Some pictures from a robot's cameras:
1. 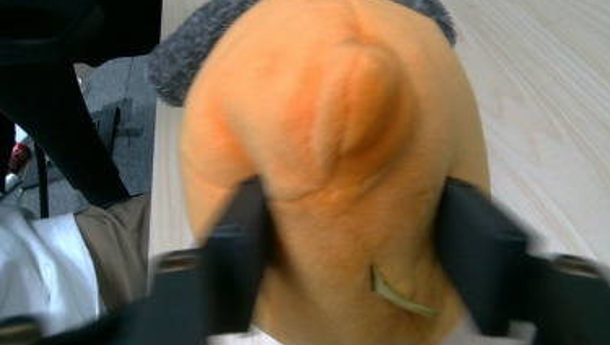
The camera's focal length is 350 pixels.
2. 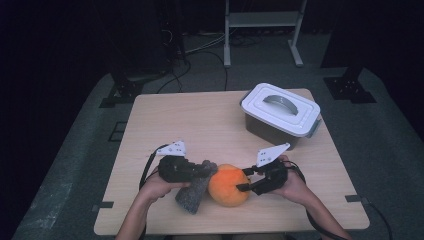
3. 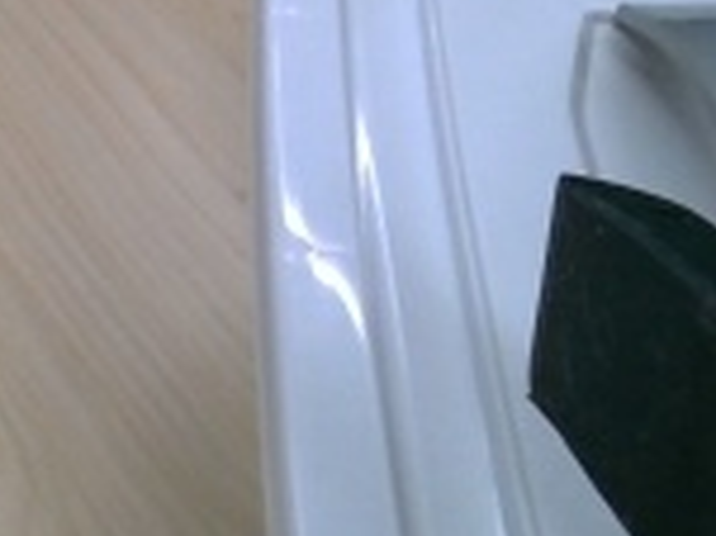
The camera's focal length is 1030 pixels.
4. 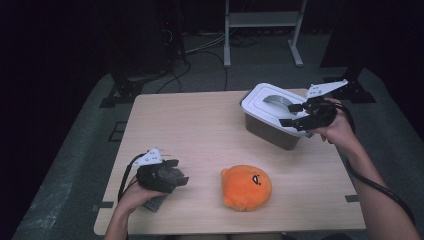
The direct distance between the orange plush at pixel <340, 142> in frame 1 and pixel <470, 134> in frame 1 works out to 5.1 centimetres.
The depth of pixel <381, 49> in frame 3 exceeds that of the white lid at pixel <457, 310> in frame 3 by 3.2 centimetres.
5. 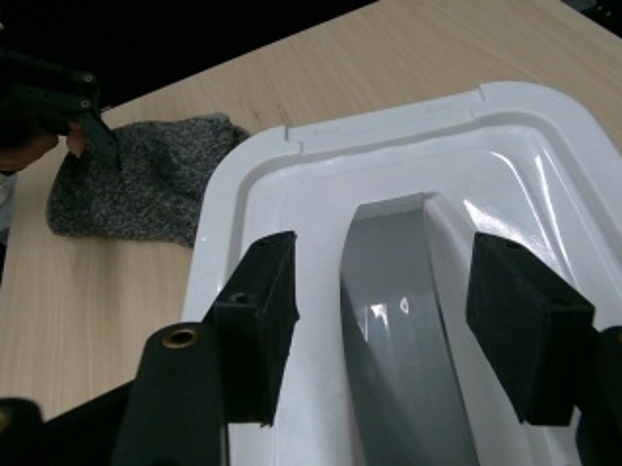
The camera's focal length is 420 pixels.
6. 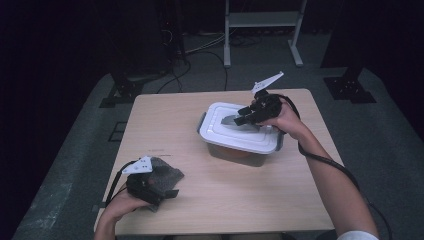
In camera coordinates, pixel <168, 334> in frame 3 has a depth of 32.0 centimetres.
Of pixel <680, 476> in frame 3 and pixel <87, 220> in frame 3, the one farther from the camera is pixel <87, 220> in frame 3.
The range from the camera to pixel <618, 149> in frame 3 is 21.3 centimetres.
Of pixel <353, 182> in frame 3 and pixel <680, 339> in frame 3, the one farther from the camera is pixel <353, 182> in frame 3.
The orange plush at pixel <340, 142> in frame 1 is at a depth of 7.4 centimetres.
